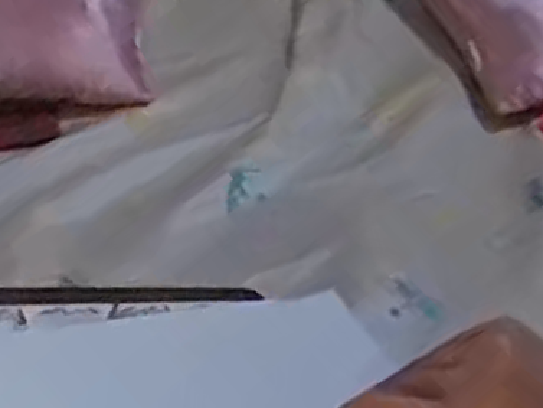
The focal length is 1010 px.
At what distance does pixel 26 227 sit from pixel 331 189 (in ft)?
1.279

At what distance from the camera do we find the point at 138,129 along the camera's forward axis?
52.67 inches

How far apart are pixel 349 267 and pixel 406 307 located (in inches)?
3.74

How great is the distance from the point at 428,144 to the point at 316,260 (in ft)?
1.050

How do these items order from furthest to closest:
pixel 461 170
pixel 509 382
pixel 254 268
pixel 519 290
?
pixel 461 170 → pixel 254 268 → pixel 519 290 → pixel 509 382

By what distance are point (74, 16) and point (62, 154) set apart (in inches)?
7.59

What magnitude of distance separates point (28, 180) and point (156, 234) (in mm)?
196

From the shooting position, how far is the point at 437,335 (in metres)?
1.089

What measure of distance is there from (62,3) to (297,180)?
434mm

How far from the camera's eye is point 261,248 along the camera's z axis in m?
1.209

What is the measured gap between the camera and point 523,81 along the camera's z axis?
139.3 centimetres

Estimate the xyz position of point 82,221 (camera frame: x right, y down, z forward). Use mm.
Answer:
(-234, 21, 1245)

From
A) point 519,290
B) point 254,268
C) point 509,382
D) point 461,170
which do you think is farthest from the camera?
point 461,170

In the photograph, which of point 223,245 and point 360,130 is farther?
point 360,130

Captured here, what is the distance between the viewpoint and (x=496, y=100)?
140.8 cm

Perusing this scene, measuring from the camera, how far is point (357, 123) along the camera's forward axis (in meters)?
1.440

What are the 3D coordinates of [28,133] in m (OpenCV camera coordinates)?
(-0.320, -0.093, 1.321)

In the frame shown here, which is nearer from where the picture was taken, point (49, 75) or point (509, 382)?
point (509, 382)

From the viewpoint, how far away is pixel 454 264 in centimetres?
110.3

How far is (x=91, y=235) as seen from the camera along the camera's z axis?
124.7 cm

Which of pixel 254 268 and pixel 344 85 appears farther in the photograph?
pixel 344 85

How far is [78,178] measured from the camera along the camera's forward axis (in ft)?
4.311

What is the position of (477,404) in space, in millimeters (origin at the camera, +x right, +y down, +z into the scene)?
(80, 78, 400)
